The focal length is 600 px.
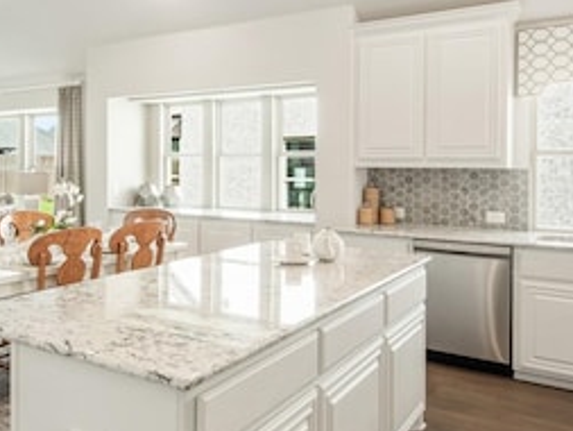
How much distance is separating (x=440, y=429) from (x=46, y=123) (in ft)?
21.8

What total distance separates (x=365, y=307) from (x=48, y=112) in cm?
664

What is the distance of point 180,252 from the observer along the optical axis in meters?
5.27

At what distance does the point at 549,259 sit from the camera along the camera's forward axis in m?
4.05

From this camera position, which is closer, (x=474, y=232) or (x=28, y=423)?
(x=28, y=423)

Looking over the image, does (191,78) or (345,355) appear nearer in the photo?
(345,355)

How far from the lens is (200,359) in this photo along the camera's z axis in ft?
4.87

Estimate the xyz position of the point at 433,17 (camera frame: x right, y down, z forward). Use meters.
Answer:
(1.05, -1.48, 4.49)

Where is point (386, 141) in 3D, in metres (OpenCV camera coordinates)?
(0.73, -0.59, 4.77)

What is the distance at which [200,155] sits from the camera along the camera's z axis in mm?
6495

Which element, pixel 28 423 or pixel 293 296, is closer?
pixel 28 423

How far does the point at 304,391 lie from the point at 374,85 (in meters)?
3.27

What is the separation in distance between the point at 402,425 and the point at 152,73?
4.15 m

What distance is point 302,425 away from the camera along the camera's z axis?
1.97m

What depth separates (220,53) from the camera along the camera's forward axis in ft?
17.9

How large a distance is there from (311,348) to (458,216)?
3217 mm

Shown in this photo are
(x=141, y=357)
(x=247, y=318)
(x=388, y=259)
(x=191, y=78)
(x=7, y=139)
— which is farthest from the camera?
(x=7, y=139)

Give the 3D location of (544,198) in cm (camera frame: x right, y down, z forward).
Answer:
(186, -15, 475)

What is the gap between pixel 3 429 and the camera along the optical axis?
9.98ft

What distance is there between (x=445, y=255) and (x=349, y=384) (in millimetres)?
2214

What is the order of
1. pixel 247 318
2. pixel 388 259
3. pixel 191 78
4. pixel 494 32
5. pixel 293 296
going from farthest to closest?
pixel 191 78 → pixel 494 32 → pixel 388 259 → pixel 293 296 → pixel 247 318

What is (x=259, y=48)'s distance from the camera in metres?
5.25

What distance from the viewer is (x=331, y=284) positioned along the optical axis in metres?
2.43
